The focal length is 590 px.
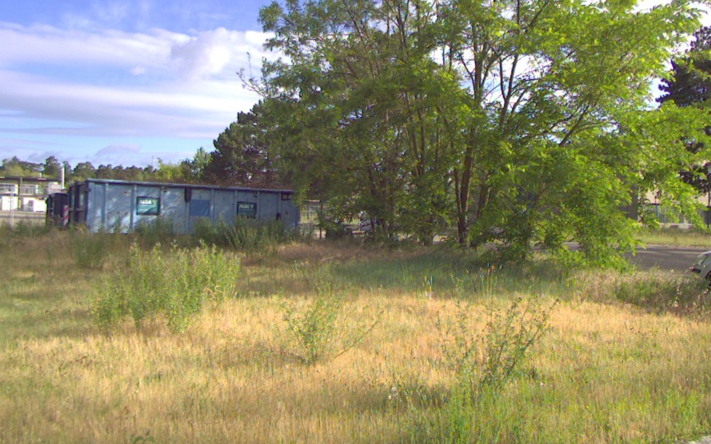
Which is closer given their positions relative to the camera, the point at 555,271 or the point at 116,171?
the point at 555,271

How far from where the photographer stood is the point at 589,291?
401 inches

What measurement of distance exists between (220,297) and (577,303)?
5453 millimetres

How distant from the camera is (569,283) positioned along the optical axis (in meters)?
10.2

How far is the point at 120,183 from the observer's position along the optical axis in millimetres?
15961

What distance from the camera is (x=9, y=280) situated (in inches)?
351

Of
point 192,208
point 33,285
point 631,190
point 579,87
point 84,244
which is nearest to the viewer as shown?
point 33,285

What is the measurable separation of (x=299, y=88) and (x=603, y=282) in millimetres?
8066

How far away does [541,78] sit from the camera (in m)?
11.1

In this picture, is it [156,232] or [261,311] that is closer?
[261,311]

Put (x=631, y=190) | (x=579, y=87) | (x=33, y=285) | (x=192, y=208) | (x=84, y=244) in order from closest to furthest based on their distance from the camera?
(x=33, y=285) < (x=579, y=87) < (x=84, y=244) < (x=631, y=190) < (x=192, y=208)

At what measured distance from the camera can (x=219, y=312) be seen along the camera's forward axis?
25.2 ft

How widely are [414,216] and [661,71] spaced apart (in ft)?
21.1

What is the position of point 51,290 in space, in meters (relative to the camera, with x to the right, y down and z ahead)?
(-4.59, 0.99, 8.85)

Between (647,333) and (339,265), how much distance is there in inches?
236

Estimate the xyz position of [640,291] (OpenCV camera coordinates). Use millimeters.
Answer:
(4678, 1100, 9956)

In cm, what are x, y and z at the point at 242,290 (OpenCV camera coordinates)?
(-181, 105, 943)

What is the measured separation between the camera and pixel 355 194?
1712 cm

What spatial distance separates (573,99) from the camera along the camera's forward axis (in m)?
12.4

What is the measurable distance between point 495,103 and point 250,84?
8645 mm

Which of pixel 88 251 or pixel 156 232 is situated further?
pixel 156 232

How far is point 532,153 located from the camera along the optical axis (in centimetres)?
1040

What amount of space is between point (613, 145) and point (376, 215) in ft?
18.3
